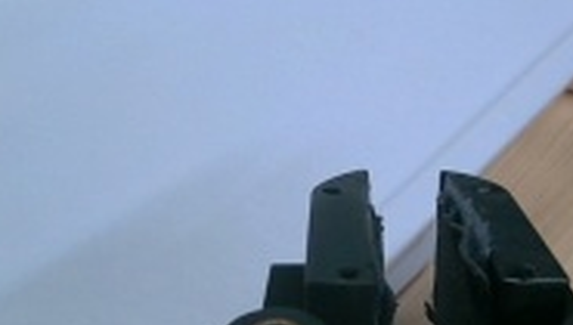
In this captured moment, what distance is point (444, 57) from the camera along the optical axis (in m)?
0.17

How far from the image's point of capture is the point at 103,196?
0.443ft

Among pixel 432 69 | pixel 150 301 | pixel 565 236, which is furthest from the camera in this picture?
pixel 565 236

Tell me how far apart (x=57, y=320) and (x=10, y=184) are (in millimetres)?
30

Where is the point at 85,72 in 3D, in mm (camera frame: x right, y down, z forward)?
(-43, -19, 150)

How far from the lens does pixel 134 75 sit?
0.15m

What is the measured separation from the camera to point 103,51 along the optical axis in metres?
0.15

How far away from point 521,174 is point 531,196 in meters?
0.01

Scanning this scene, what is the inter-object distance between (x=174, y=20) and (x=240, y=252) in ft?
0.20

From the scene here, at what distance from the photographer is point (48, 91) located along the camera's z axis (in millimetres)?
146

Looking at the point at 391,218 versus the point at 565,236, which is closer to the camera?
the point at 391,218

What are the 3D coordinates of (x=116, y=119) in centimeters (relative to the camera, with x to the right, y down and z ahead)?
(-3.5, -0.9, 14.5)

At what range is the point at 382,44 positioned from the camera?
17.1cm

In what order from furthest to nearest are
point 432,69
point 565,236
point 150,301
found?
point 565,236
point 432,69
point 150,301

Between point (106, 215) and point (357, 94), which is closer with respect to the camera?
point (106, 215)

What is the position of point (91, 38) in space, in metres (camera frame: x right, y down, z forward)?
(-0.043, -0.027, 0.155)

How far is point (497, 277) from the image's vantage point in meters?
0.07

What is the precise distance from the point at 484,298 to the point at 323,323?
1.9cm

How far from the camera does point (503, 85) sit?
17.0 cm

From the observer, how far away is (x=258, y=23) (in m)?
0.17

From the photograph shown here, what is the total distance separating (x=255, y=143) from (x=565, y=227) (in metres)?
0.27

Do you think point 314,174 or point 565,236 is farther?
point 565,236

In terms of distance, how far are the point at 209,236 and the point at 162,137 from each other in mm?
25
